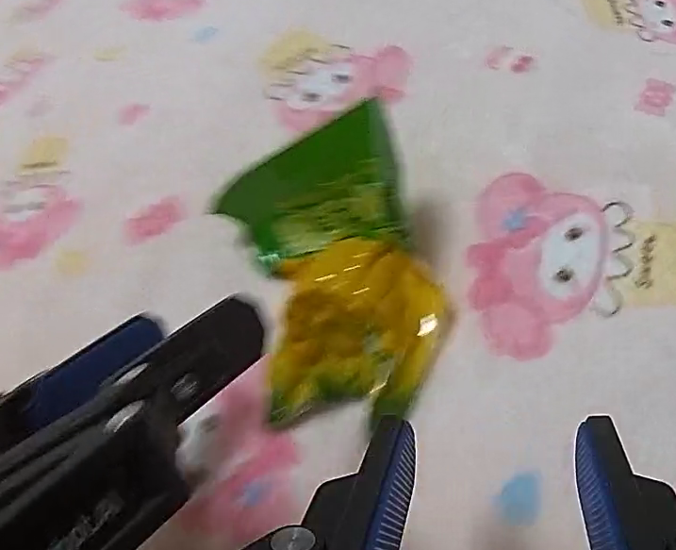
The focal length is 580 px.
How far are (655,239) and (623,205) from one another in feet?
0.072

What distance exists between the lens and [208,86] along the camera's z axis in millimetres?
340

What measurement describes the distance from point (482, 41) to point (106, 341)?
24.9 centimetres

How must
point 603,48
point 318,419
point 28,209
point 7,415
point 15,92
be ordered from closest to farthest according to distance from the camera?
point 7,415
point 318,419
point 603,48
point 28,209
point 15,92

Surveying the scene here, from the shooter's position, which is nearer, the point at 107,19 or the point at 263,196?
the point at 263,196

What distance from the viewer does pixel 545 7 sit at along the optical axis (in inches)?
12.18

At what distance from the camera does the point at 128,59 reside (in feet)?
1.257

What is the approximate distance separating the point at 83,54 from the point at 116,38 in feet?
0.105

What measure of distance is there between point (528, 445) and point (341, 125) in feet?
0.459

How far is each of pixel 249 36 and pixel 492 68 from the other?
16.3cm

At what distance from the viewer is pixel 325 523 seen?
0.284 feet

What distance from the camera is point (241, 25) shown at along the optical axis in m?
0.365

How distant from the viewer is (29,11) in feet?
1.736

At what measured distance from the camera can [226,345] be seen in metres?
0.154

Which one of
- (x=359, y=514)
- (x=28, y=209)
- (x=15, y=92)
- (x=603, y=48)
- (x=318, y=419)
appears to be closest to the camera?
(x=359, y=514)

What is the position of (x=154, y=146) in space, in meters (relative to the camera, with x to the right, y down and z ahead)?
(-0.110, -0.073, 0.324)

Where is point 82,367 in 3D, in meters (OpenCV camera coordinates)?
(-0.085, 0.029, 0.176)

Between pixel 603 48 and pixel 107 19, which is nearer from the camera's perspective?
pixel 603 48

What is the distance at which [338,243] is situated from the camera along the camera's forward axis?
23.2 cm

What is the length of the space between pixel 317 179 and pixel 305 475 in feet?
0.385

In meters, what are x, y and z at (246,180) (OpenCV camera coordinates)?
(-0.041, -0.041, 0.252)

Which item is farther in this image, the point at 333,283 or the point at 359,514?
the point at 333,283

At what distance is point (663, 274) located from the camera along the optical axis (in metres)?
0.210
